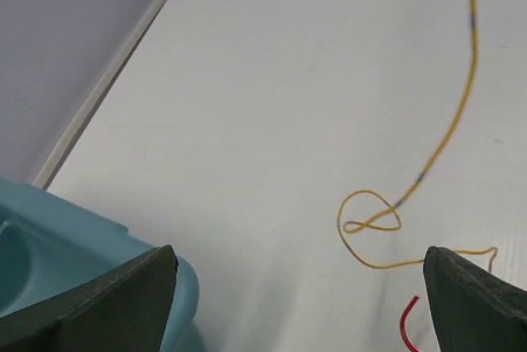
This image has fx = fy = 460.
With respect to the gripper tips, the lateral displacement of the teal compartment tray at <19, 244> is 0.26 m to the left.
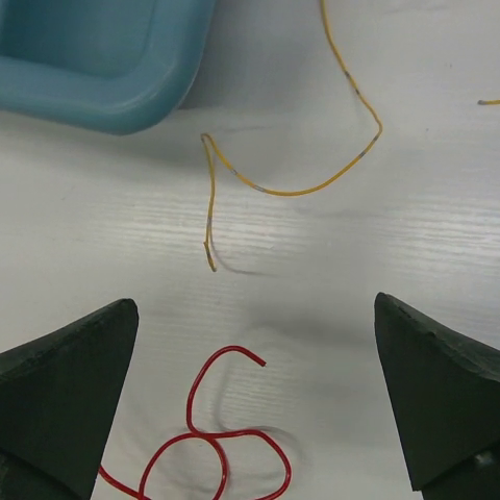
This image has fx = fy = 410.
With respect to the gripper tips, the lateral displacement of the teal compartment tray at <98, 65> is 0.09 m to the left.
